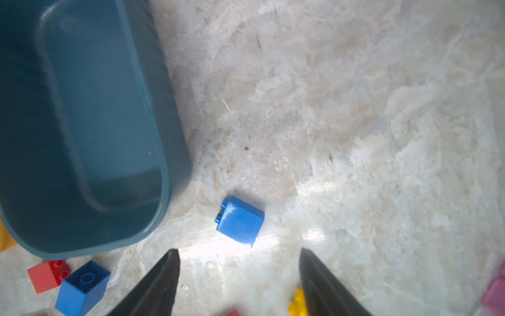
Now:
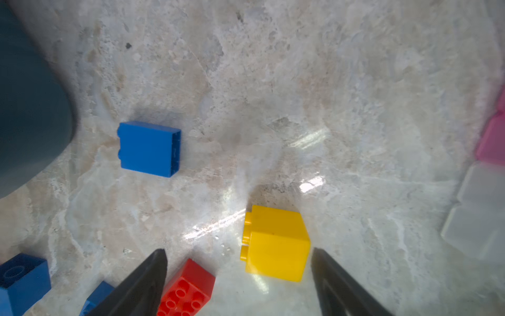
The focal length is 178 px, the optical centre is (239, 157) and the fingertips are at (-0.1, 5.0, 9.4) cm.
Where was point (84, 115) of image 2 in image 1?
[195, 179]
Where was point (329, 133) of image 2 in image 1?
[375, 251]
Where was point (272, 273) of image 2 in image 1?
out of view
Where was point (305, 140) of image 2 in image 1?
[356, 249]
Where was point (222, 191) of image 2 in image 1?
[281, 266]
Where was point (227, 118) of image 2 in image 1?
[301, 216]
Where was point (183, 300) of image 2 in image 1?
out of view
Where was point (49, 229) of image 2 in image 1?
[125, 249]
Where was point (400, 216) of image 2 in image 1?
out of view
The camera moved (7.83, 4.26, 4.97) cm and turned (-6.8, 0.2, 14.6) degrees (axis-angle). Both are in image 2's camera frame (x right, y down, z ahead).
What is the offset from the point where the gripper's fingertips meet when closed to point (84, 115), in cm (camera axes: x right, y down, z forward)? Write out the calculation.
Match in image 1: (195, 179)
Lens distortion: small
Without the rotation = (195, 179) rotated by (6.8, -0.2, -14.6) degrees = (199, 168)
Disparity in x = 199 - 84 = 115 px
Pixels from centre = 199 - 239 = -40 px
Depth = (focal length * move right - pixels from centre * move ahead) / disparity = (178 * 7.83 - (-40) * 4.97) / 115 = (1393.74 - (-198.8)) / 115 = 1592.54 / 115 = 13.8 cm
Right of the camera ~ -12.0 cm
Down from the camera ~ -3.1 cm
From the fingertips = (right, down, depth) - fingertips = (-12.0, -3.1, 13.8) - (-0.1, 5.0, 9.4) = (-11.9, -8.1, 4.4) cm
Would the fingertips close on that exact spot? no
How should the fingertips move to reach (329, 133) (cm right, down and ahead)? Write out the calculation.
Match in image 1: (375, 251)
Lens distortion: small, but non-square pixels can throw off triangulation
Depth ~ 12.3 cm
Right of the camera ~ 6.3 cm
Down from the camera ~ -1.5 cm
From the fingertips = (right, down, depth) - fingertips = (6.3, -1.5, 12.3) - (-0.1, 5.0, 9.4) = (6.4, -6.5, 2.9) cm
Would the fingertips close on that exact spot? no
